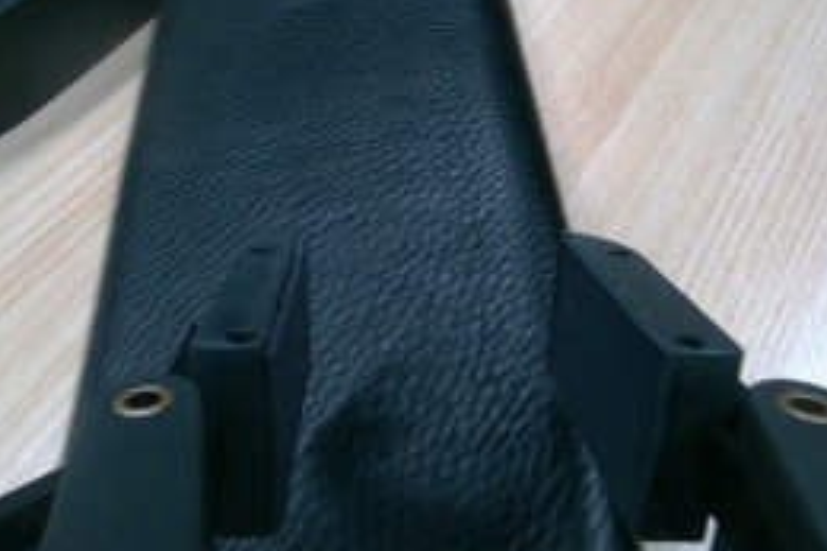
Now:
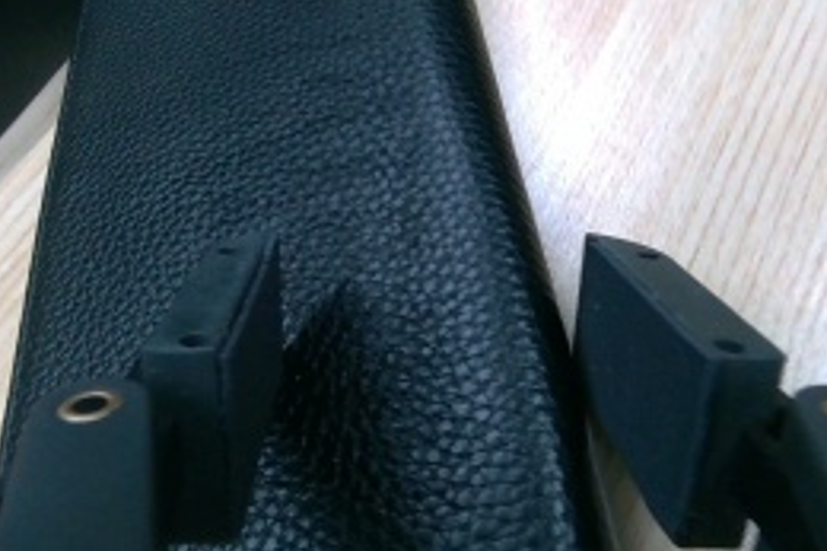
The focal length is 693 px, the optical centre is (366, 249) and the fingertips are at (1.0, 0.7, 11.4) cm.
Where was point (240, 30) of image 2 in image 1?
[322, 45]
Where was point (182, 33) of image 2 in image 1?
[266, 39]
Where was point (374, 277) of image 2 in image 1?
[424, 279]
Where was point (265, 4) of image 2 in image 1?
[346, 28]
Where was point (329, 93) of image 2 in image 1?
[403, 112]
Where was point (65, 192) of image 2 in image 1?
[149, 157]
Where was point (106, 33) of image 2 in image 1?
[189, 25]
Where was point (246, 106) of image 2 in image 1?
[327, 111]
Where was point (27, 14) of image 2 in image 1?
out of view
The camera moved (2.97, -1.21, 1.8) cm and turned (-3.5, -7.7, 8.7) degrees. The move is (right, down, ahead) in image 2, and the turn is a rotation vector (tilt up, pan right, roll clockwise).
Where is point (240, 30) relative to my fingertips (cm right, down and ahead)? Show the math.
Same point in image 1: (322, 45)
Lens distortion: small
Corrected for the turn = (322, 45) rotated by (3.5, 7.7, -8.7) degrees = (381, 1)
Shift in x = 381 - 240 = 141 px
Pixels from centre = 381 - 366 = 15 px
Depth = (focal length * move right - pixels from centre * move ahead) / shift = (693 * 2.97 - 15 * 1.8) / 141 = (2058.21 - 27) / 141 = 2031.21 / 141 = 14.4 cm
Right of the camera = (x - centre x) * depth / focal length = (240 - 366) * 14.4 / 693 = -2.6 cm
Down from the camera = (y - centre y) * depth / focal length = (30 - 249) * 14.4 / 693 = -4.6 cm
From the fingertips = (right, down, depth) - fingertips = (-2.6, -4.6, 14.4) - (1.0, 0.7, 11.4) = (-3.6, -5.3, 3.0) cm
Between the fingers? no
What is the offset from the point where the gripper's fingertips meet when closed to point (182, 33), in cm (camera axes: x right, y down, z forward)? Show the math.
Same point in image 1: (266, 39)
Lens distortion: small
Corrected for the turn = (266, 39) rotated by (3.5, 7.7, -8.7) degrees = (325, 6)
Shift in x = 325 - 182 = 143 px
Pixels from centre = 325 - 366 = -41 px
Depth = (focal length * move right - pixels from centre * move ahead) / shift = (693 * 2.97 - (-41) * 1.8) / 143 = (2058.21 - (-73.8)) / 143 = 2132.01 / 143 = 14.9 cm
Right of the camera = (x - centre x) * depth / focal length = (182 - 366) * 14.9 / 693 = -4.0 cm
Down from the camera = (y - centre y) * depth / focal length = (33 - 249) * 14.9 / 693 = -4.6 cm
From the fingertips = (right, down, depth) - fingertips = (-4.0, -4.6, 14.9) - (1.0, 0.7, 11.4) = (-5.0, -5.3, 3.5) cm
Between the fingers? no
